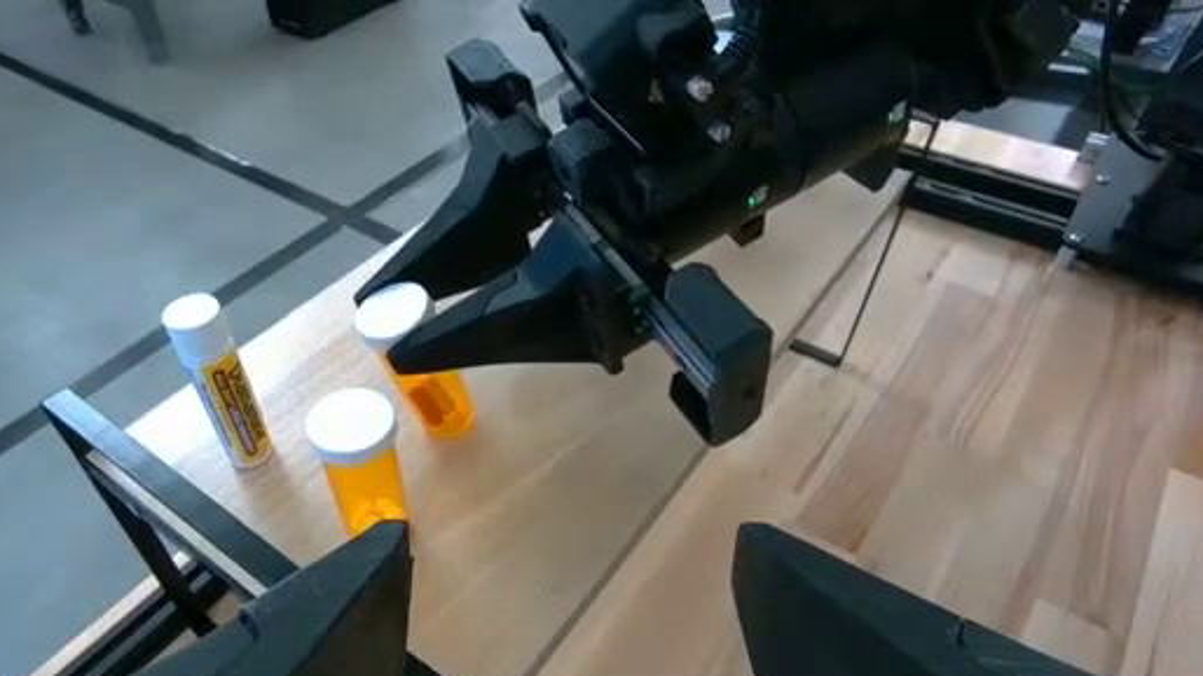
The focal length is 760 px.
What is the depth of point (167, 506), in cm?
24.7
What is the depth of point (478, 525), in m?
0.28
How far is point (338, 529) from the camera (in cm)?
27.7
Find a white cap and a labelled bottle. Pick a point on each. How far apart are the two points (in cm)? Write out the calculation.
White cap: at (352, 419), depth ≈ 22.8 cm
Labelled bottle: at (195, 323), depth ≈ 24.6 cm
Difference across the image ≈ 6.4 cm
Depth difference = 24.6 - 22.8 = 1.8 cm
Distance = sqrt(difference across the image^2 + depth difference^2) = sqrt(6.4^2 + 1.8^2) = 6.6 cm
